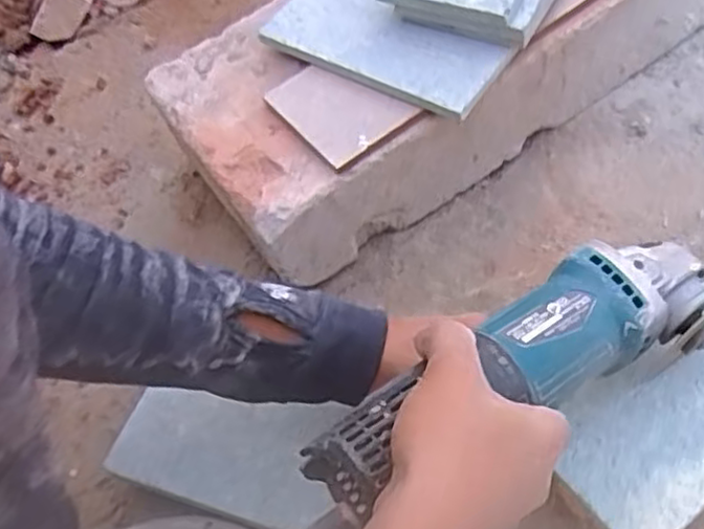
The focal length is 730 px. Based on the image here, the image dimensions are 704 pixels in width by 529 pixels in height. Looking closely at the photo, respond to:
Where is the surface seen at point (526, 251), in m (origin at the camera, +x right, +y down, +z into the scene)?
(0.139, -0.010, 0.569)

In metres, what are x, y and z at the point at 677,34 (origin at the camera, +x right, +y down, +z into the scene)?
(0.293, -0.209, 0.629)

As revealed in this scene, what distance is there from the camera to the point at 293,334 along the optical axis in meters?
0.421

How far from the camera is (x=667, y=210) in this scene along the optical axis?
0.564 m

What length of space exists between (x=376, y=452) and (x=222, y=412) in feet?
0.700

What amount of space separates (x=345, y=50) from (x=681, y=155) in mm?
291

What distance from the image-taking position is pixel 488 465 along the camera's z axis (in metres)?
0.282

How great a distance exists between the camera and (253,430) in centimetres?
50.3

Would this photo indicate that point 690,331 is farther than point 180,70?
No

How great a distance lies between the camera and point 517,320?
1.198ft

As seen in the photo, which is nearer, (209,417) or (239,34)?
(209,417)

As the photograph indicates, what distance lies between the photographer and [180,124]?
578 mm

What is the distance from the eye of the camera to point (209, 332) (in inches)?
16.37

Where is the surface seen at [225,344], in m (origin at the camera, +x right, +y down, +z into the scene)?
(-0.067, 0.044, 0.418)

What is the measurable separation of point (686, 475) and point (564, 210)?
25.0 cm

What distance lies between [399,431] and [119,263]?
7.37 inches

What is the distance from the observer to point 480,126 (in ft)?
1.845

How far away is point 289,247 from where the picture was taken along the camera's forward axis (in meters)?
0.529

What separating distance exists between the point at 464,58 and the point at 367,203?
0.415ft

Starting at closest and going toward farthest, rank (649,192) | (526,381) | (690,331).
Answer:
1. (526,381)
2. (690,331)
3. (649,192)

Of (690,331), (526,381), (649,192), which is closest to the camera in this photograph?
(526,381)

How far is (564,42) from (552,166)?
4.23 inches
